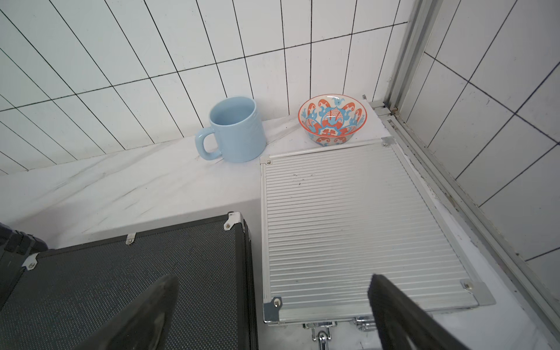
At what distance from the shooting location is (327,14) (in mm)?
344

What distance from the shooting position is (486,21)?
0.881ft

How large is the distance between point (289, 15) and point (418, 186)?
0.326 m

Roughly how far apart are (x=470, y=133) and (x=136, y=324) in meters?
0.450

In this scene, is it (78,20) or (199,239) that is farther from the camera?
(78,20)

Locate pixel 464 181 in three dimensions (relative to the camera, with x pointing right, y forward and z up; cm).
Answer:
(32.5, 33.3, -1.2)

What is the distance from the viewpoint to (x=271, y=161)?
0.305 metres

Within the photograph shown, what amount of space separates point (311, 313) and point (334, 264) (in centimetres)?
4.9

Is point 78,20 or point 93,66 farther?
point 93,66

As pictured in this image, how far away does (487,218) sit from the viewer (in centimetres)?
30.4

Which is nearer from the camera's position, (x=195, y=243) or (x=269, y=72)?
(x=195, y=243)

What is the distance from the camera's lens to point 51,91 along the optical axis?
0.381 meters

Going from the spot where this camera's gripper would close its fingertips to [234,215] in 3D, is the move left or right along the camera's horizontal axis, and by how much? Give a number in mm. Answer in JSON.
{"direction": "left", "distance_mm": 52}

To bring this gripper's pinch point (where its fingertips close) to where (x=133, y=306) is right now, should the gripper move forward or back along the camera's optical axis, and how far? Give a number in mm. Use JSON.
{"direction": "back", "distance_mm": 23}

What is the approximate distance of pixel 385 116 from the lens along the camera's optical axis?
1.480 ft

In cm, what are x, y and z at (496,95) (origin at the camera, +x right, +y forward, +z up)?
(30.8, 27.0, 10.1)

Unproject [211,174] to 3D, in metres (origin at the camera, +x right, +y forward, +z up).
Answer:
(-0.125, 0.394, 0.000)

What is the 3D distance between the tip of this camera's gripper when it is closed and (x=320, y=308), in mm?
119

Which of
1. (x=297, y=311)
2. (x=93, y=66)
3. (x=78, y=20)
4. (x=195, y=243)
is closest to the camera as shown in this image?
(x=297, y=311)

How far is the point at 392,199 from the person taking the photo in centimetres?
23.8

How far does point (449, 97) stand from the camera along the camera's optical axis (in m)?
0.338

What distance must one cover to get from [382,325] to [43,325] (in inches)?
13.00

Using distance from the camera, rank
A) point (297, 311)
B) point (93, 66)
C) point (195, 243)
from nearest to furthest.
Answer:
point (297, 311), point (195, 243), point (93, 66)

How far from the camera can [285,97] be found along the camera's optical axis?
0.449 m

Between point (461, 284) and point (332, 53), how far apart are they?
0.387 m

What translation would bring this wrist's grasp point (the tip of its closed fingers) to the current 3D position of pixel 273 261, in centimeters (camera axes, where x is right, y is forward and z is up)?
(-0.1, 11.9, -3.8)

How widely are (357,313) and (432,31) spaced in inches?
17.60
